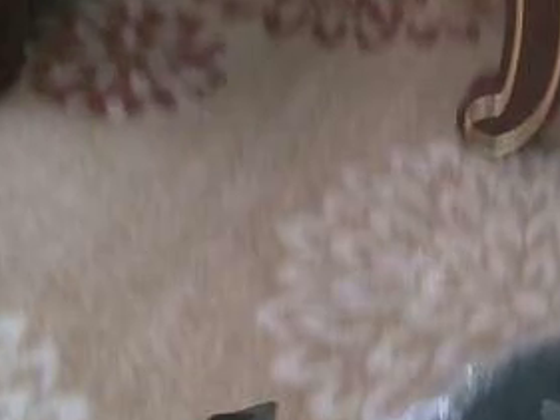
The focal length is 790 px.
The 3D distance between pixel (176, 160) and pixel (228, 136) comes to 6.1 cm.
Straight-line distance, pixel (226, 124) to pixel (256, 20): 19.6 cm.
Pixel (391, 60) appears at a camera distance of 90.7 cm.
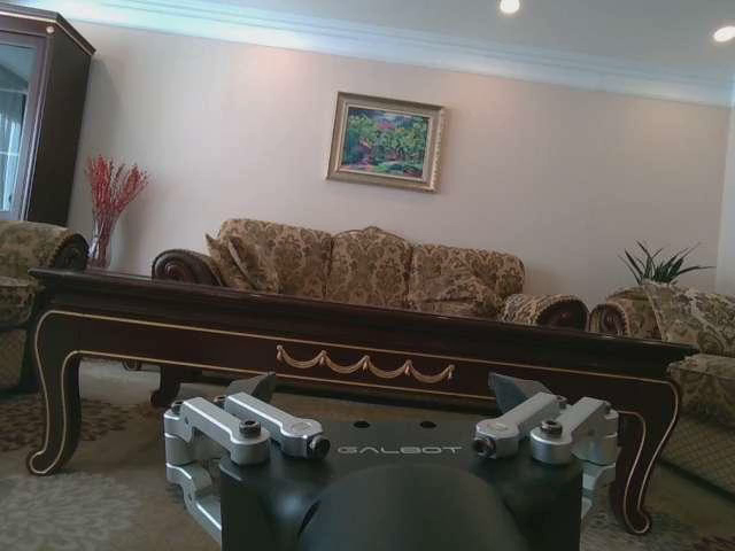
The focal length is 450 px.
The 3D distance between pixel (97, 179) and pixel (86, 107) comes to 69.0 cm.
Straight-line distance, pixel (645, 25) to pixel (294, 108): 243.1 cm.
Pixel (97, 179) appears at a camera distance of 295.6 cm.
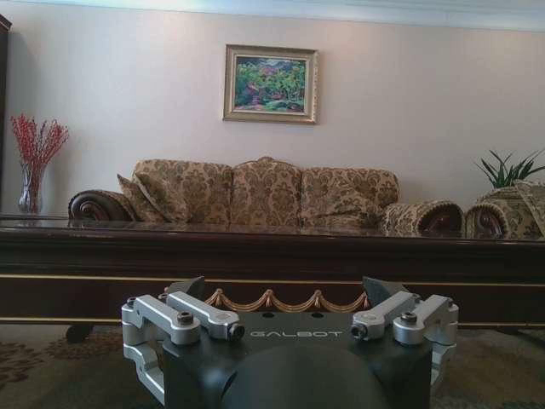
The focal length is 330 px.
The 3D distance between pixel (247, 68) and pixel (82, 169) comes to 163.0 cm.
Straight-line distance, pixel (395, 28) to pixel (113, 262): 317.8 cm.
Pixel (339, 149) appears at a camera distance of 288.4 cm.
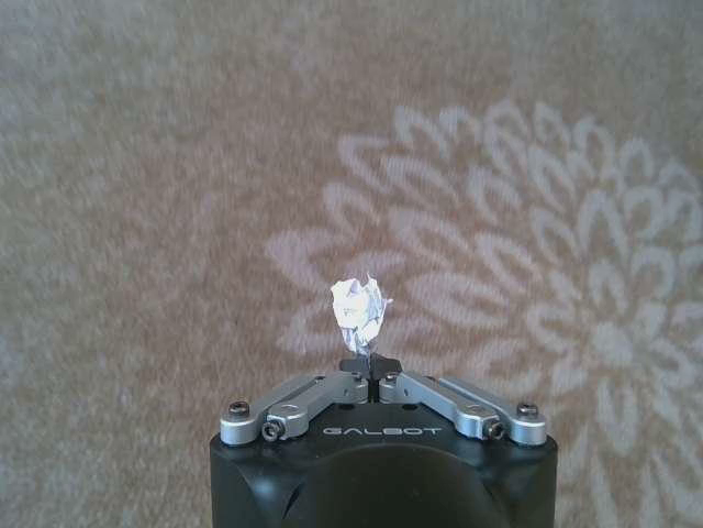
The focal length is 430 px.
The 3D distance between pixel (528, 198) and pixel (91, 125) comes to 30.9 cm.
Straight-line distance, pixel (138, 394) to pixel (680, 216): 42.4 cm.
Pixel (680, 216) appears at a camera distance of 35.7 cm.
